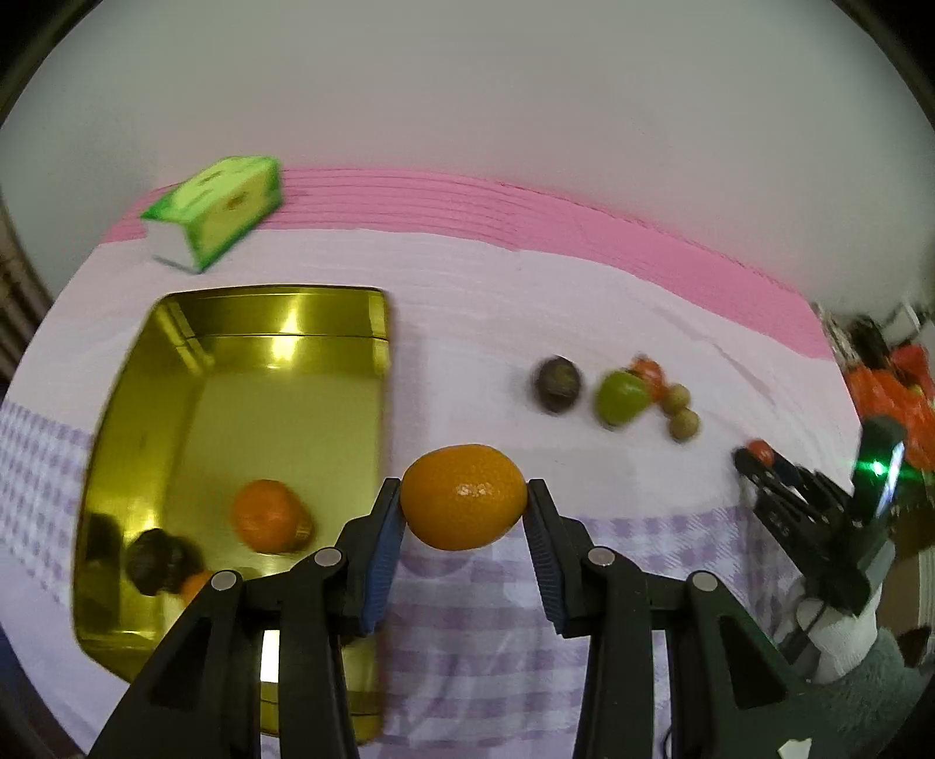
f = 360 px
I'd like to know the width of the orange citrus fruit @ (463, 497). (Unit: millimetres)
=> 39 mm or so.
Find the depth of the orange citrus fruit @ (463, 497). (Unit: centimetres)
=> About 10.0 cm.
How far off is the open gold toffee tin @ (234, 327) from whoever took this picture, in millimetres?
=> Around 212 mm.
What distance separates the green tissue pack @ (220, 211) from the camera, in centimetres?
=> 23.7 cm from the camera.
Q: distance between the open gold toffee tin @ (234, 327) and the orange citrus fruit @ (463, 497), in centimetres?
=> Estimated: 21.1 cm.
